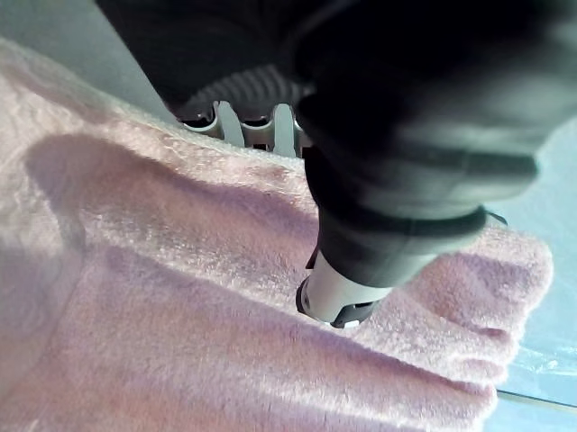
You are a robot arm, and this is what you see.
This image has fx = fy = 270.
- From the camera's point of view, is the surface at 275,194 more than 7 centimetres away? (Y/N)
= Y
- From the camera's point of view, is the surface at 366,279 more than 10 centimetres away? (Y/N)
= N
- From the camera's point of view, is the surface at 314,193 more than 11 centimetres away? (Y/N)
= N
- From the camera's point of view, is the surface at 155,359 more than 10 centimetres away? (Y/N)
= Y
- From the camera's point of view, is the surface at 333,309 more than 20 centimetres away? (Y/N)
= N
